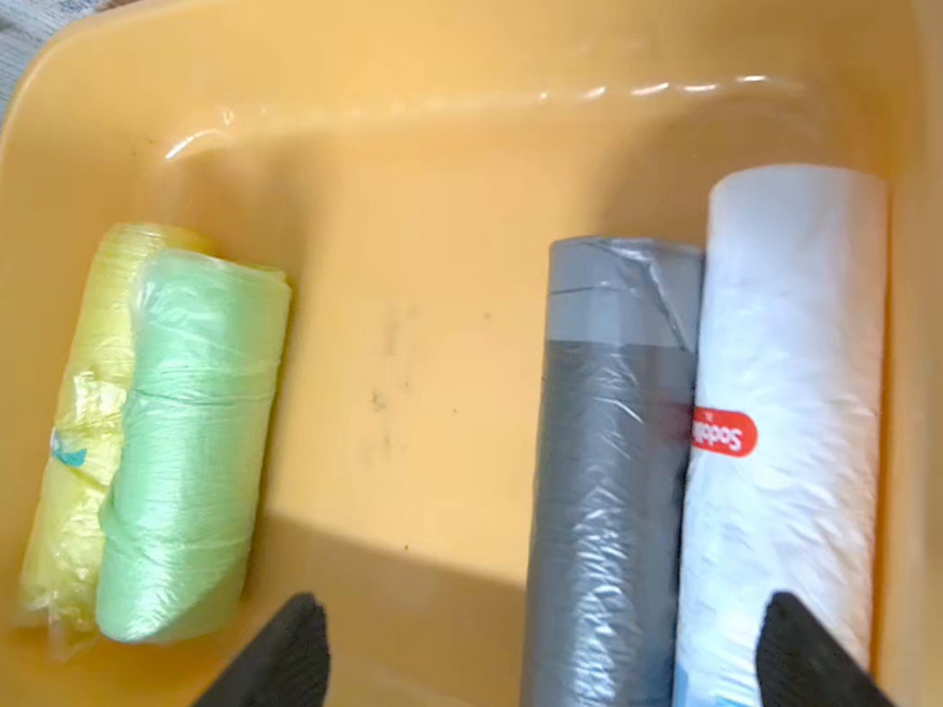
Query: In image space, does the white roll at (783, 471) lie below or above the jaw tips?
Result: Above.
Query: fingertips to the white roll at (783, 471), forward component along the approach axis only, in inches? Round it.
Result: 2in.
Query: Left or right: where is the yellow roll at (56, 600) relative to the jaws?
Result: Left.
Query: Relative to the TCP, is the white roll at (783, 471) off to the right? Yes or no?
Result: Yes.
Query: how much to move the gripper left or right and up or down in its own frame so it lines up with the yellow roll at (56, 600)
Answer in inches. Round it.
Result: Left 8in and down 5in.
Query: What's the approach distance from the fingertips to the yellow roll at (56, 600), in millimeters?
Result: 108mm.
